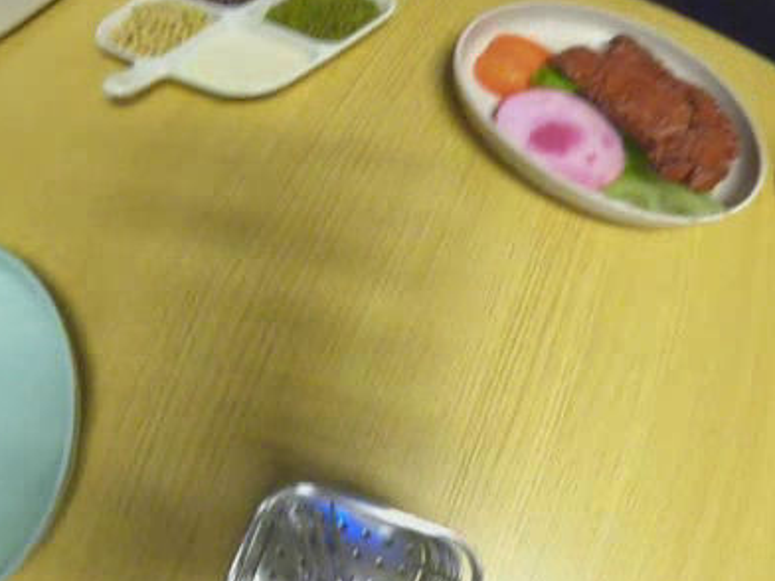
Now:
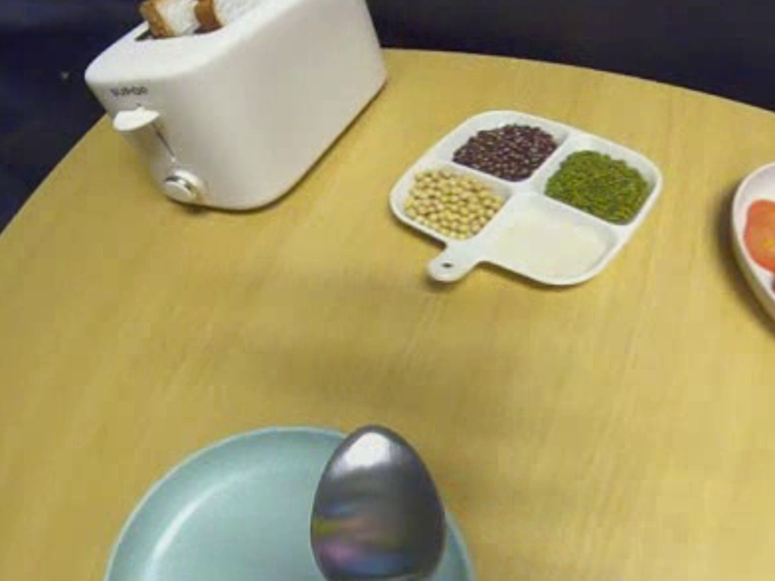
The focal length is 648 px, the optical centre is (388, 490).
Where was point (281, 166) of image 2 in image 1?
[5, 11]
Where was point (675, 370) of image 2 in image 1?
[351, 181]
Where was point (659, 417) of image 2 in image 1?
[320, 228]
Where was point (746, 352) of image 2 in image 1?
[442, 167]
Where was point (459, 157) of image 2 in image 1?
out of view
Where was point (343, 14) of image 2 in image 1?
out of view
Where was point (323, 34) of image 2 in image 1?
out of view
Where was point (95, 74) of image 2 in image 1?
out of view
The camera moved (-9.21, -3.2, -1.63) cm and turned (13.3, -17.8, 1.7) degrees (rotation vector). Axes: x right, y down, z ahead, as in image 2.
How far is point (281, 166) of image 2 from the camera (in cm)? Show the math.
Same point in image 1: (5, 11)
Lens distortion: too large to triangulate
Estimated depth ≈ 41.9 cm
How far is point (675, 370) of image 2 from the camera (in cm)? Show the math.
Same point in image 1: (351, 181)
Lens distortion: too large to triangulate
Estimated depth ≈ 34.9 cm
